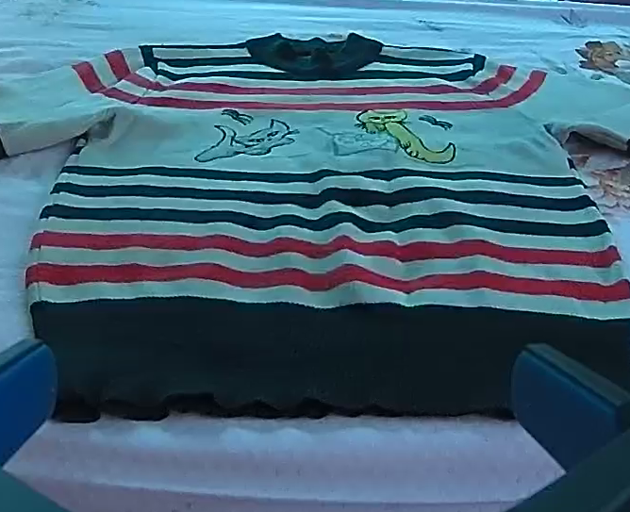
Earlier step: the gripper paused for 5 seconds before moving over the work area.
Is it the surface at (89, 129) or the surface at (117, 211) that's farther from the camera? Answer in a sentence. Measured from the camera, the farther of the surface at (89, 129) and the surface at (117, 211) is the surface at (89, 129).
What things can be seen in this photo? A striped sweater with cat designs lies on a pale floral cloth, with two blue gripper jaws at the lower edges.
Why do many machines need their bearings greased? Grease reduces friction and wear between the moving parts.
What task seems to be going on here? Probably handling or folding clothing
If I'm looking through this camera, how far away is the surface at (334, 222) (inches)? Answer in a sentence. The surface at (334, 222) appears at a camera distance of 21.0 in.
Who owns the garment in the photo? Can't tell from the photo
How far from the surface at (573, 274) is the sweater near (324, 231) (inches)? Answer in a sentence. In the real scene, the sweater near (324, 231) and the surface at (573, 274) are separated by 7.4 in, point to point.
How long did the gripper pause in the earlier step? 5 seconds
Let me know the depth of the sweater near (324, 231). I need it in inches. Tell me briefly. The sweater near (324, 231) sits 20.6 in from the camera.
